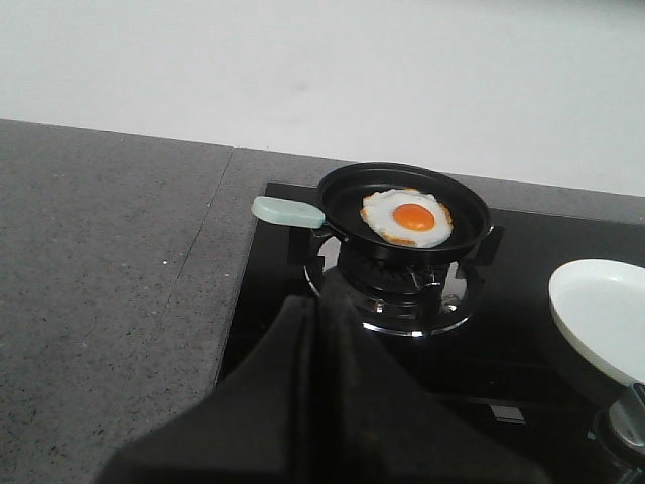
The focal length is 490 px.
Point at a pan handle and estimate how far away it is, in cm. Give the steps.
Position in the image: (269, 209)
Endpoints: (252, 207), (325, 218)
Apparent size = √((325 − 252)² + (218 − 207)²) = 74 px
Actual size ≈ 6.2 cm
Depth = focal length × actual size ÷ apparent size = 490 × 6.2 ÷ 74 = 41.1 cm
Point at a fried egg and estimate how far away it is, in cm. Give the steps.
Position in the image: (408, 217)
Endpoints: (362, 218), (450, 218)
Apparent size = 450 − 362 = 88 px
Actual size ≈ 8.8 cm
Depth = focal length × actual size ÷ apparent size = 490 × 8.8 ÷ 88 = 49.0 cm
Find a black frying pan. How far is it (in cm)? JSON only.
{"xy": [344, 189], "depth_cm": 50.3}
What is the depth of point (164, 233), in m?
0.536
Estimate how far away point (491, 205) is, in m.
0.675
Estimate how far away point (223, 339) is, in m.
0.418
